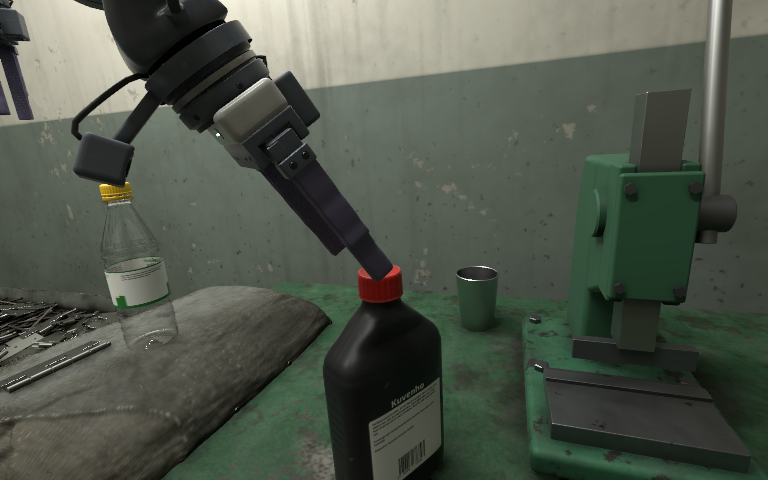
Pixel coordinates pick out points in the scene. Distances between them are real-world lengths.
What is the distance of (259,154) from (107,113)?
137.1cm

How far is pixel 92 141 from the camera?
7.74 inches

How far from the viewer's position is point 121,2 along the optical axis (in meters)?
0.18

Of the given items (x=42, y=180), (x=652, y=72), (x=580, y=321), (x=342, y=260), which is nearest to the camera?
(x=580, y=321)

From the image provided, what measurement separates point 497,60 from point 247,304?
0.74 m

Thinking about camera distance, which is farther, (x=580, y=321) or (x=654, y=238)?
(x=580, y=321)

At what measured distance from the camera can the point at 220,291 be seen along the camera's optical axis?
2.216 feet

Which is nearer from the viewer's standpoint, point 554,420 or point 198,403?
point 554,420

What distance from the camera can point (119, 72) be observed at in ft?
3.84

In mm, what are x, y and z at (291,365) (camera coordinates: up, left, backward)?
(-200, 147, -589)

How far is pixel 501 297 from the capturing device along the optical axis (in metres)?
0.78

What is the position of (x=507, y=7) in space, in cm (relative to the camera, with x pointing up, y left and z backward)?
(50.4, -26.8, -80.2)

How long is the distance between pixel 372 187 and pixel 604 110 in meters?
0.56

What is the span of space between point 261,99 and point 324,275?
0.95 metres

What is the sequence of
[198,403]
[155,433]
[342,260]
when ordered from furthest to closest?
[342,260]
[198,403]
[155,433]

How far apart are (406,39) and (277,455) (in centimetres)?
87.6

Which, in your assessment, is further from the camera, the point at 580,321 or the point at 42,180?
the point at 42,180

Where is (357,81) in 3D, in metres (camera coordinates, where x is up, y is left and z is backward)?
(0.405, 0.068, -0.945)

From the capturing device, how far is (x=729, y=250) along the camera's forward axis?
79.3 cm

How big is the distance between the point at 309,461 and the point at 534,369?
30.2 cm

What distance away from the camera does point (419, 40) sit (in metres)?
0.87

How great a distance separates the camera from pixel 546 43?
797 mm

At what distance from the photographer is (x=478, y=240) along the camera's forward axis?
95.7cm
